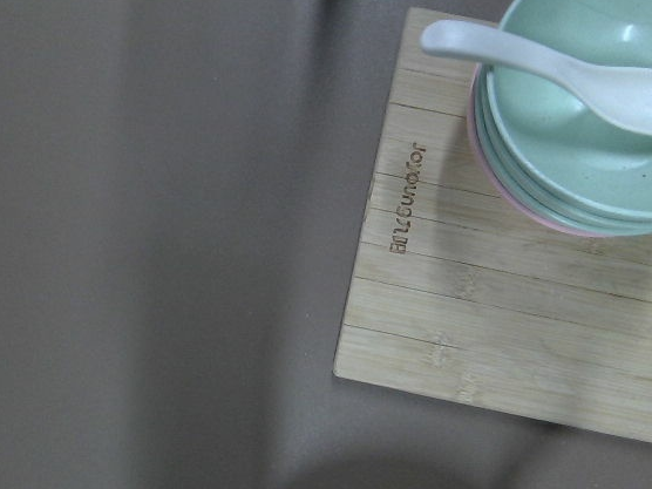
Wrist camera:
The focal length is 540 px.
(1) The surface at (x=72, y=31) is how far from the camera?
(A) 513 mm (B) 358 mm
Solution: B
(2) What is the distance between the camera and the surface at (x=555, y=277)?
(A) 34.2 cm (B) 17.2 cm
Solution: A
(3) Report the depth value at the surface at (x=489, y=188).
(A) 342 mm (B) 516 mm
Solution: A
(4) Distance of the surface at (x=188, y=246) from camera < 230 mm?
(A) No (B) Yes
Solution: A
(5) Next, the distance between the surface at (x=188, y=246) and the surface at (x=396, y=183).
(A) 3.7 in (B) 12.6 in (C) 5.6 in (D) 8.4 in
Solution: C
